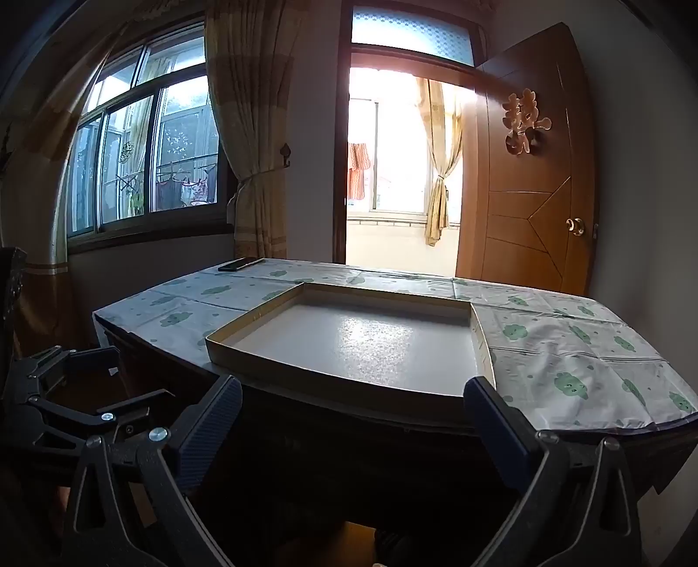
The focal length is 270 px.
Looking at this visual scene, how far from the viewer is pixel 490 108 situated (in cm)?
115.4

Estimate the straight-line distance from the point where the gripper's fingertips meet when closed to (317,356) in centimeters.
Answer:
18.9

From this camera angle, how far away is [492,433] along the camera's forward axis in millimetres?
94

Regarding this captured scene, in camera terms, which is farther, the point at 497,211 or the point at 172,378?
the point at 497,211

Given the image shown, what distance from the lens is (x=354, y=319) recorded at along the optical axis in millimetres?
416

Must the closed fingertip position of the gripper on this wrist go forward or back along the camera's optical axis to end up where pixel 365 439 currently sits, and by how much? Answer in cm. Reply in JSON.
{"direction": "forward", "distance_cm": 7.9}

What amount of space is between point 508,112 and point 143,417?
66.95 inches

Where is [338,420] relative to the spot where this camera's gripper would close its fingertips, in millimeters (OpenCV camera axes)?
(-14, 65, 85)

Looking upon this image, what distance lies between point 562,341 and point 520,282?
943 mm

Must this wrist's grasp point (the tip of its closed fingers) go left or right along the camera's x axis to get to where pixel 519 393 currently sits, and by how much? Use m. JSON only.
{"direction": "right", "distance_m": 0.172}

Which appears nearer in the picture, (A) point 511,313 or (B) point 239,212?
(A) point 511,313

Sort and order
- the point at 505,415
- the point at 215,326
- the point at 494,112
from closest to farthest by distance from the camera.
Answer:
the point at 505,415 < the point at 215,326 < the point at 494,112

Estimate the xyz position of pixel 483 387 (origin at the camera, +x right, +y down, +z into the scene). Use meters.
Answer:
(0.061, 0.041, 0.112)

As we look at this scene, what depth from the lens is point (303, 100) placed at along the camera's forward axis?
3.847 feet

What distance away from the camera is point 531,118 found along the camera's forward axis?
34.16 inches

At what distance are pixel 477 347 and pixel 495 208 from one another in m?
1.290

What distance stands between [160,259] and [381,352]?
1.492 metres

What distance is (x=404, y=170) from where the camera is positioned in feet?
9.645

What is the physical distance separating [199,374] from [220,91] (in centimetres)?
144.4

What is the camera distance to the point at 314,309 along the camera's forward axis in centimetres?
43.9

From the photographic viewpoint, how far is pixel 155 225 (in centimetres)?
124.7

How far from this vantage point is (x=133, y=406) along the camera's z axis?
9.1 cm

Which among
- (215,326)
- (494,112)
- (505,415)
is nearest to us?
(505,415)

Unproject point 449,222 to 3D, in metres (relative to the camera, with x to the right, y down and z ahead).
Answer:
(1.181, -0.961, 3.114)

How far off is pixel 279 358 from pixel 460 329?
26.2 centimetres

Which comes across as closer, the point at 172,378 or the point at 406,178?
the point at 172,378

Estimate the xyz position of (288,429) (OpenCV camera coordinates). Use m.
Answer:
(-0.061, 0.122, 0.229)
